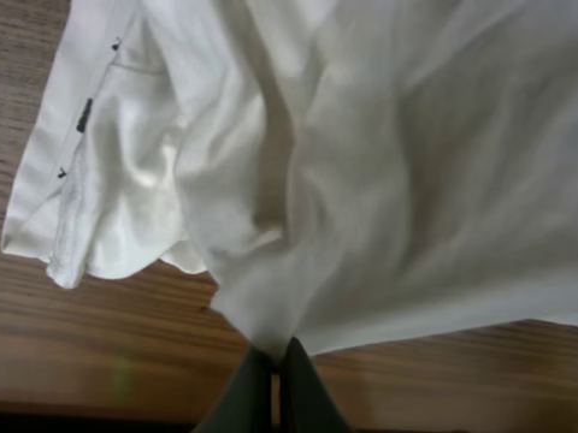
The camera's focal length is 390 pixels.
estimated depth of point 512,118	16 cm.
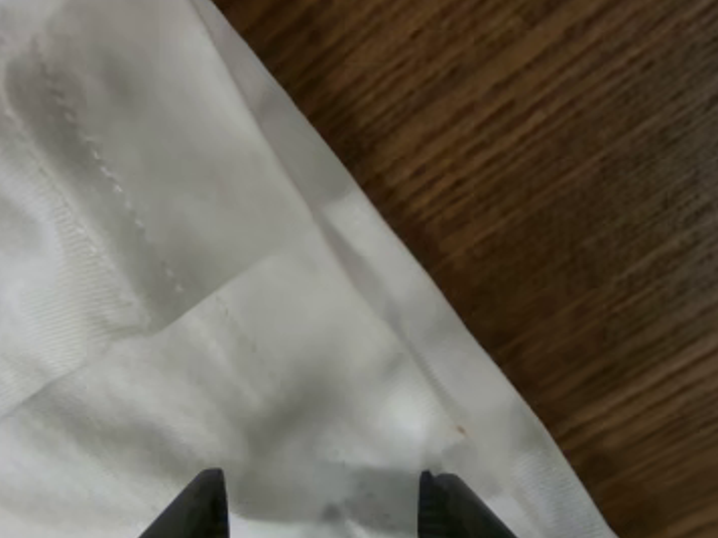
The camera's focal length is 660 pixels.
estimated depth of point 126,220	9 cm.
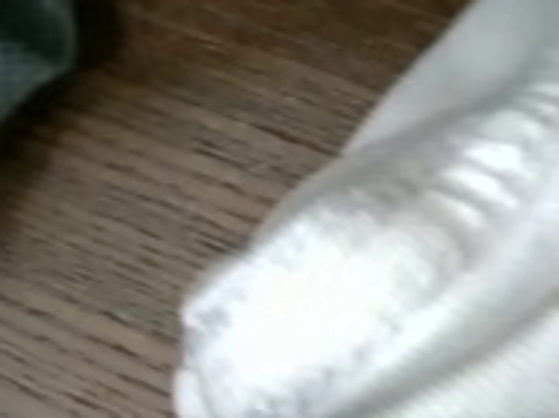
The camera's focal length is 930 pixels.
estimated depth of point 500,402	8 cm.
